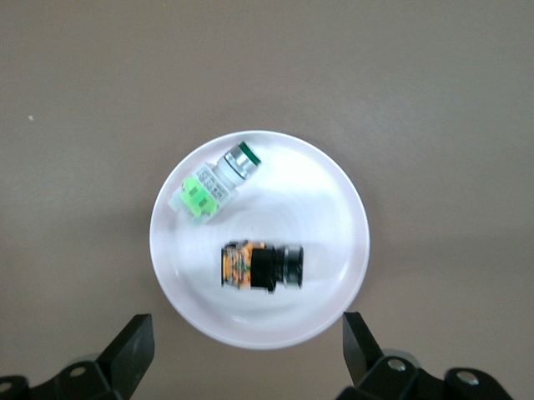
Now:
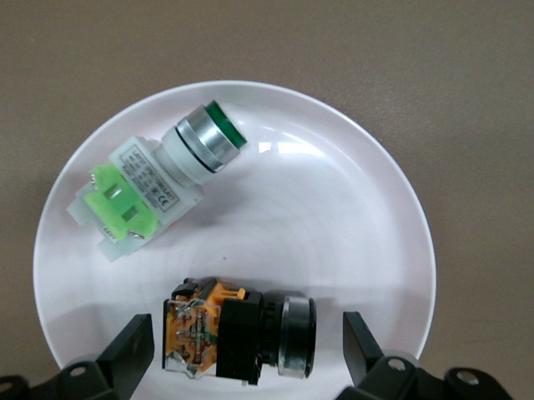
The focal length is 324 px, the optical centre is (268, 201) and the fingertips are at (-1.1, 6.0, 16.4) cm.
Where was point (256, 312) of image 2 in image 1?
[270, 253]
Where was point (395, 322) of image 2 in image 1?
[349, 260]
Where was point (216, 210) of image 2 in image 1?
[247, 200]
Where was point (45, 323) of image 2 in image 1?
[156, 266]
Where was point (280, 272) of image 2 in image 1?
[284, 235]
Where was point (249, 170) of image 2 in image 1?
[264, 178]
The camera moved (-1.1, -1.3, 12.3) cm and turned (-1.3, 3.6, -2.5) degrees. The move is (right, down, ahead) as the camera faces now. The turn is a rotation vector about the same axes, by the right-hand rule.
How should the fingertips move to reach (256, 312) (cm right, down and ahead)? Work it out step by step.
Same point in image 1: (270, 253)
Lens distortion: small
With the camera's turn undone = (270, 253) rotated by (1.3, -3.6, 2.5) degrees = (248, 245)
Disparity in y = 245 - 312 = -67 px
Pixels from centre = 245 - 201 = 44 px
Depth = (focal length * move down - pixels from centre * move ahead) / disparity = (324 * (-1.3) - 44 * 12.3) / (-67) = (-421.2 - 541.2) / (-67) = -962.4 / (-67) = 14.4 cm
Right of the camera = (x - centre x) * depth / focal length = (256 - 268) * 14.4 / 324 = -0.5 cm
Down from the camera = (y - centre y) * depth / focal length = (312 - 201) * 14.4 / 324 = 4.9 cm
Offset = (right, down, depth) - fingertips = (-0.5, 4.9, 14.4) - (-1.1, 6.0, 16.4) = (0.6, -1.1, -2.0) cm
Would closing now pinch that exact spot? maybe
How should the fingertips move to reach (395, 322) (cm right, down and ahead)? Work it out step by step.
Same point in image 1: (349, 260)
Lens distortion: small
With the camera's turn undone = (349, 260) rotated by (1.3, -3.6, 2.5) degrees = (325, 255)
Disparity in x = 325 - 395 = -70 px
Pixels from centre = 325 - 268 = 57 px
Depth = (focal length * move right - pixels from centre * move ahead) / disparity = (324 * (-1.1) - 57 * 12.3) / (-70) = (-356.4 - 701.1) / (-70) = -1057.5 / (-70) = 15.1 cm
Right of the camera = (x - centre x) * depth / focal length = (395 - 268) * 15.1 / 324 = 5.9 cm
Down from the camera = (y - centre y) * depth / focal length = (322 - 201) * 15.1 / 324 = 5.6 cm
Offset = (right, down, depth) - fingertips = (5.9, 5.6, 15.1) - (-1.1, 6.0, 16.4) = (7.0, -0.4, -1.3) cm
Would closing now pinch that exact spot? no
